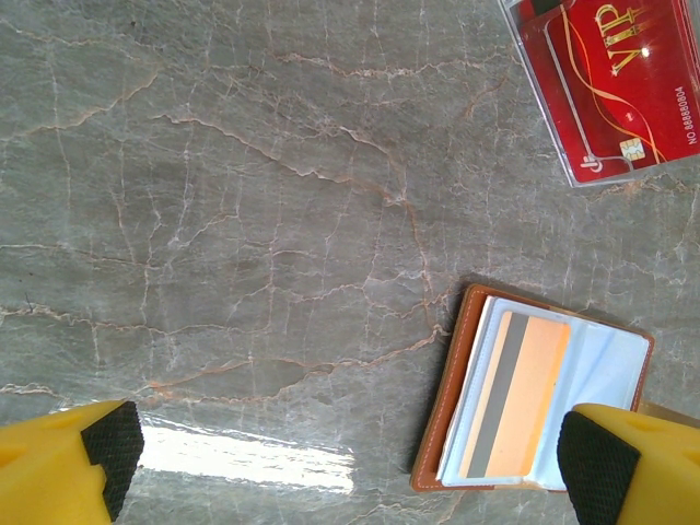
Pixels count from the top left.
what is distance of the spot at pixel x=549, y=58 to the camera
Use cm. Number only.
19.9

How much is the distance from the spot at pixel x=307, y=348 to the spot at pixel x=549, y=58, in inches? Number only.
6.8

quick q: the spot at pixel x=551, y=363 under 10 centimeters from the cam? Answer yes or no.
no

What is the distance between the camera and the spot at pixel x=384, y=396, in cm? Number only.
20.1

